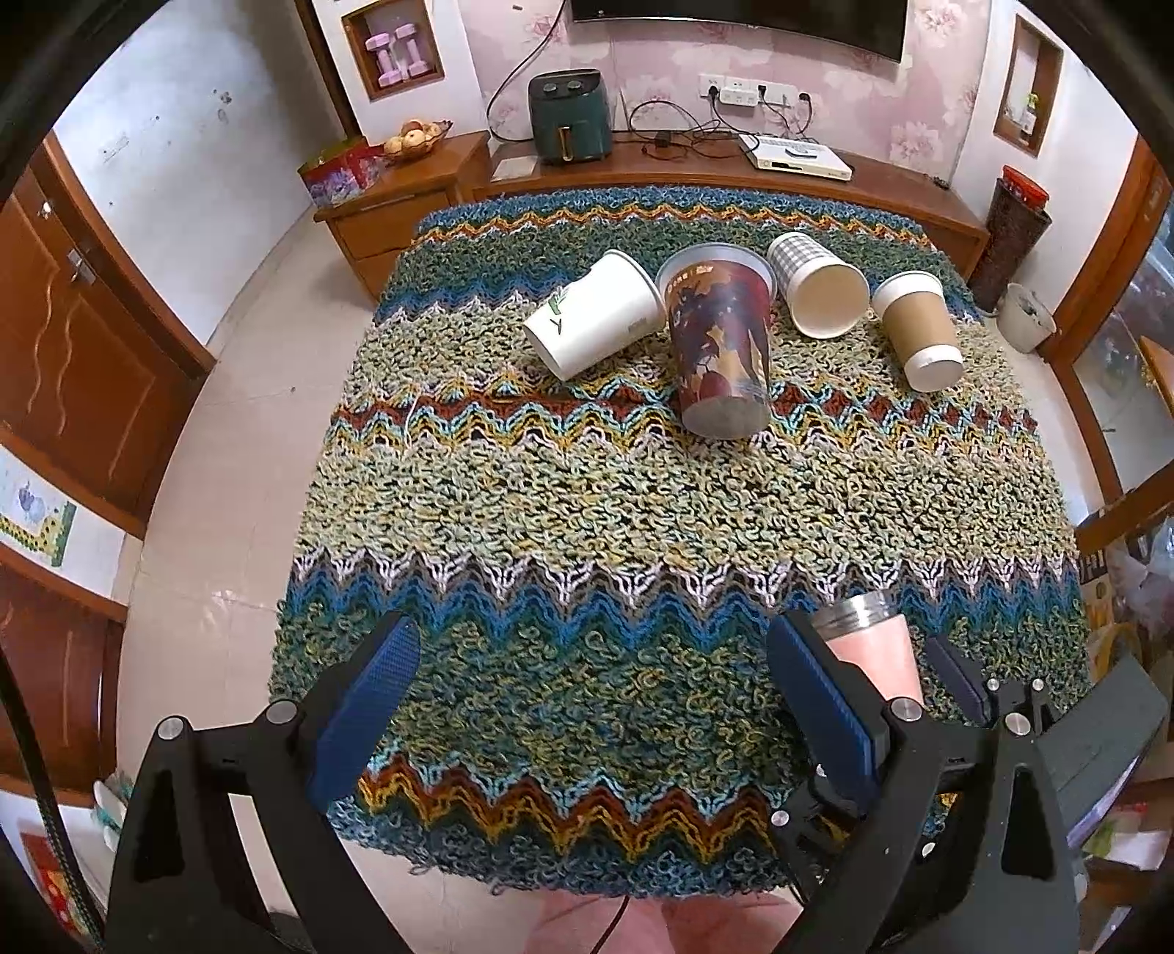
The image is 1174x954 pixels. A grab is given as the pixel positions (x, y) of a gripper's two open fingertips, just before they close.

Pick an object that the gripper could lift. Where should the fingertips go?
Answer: [[649, 341], [650, 265]]

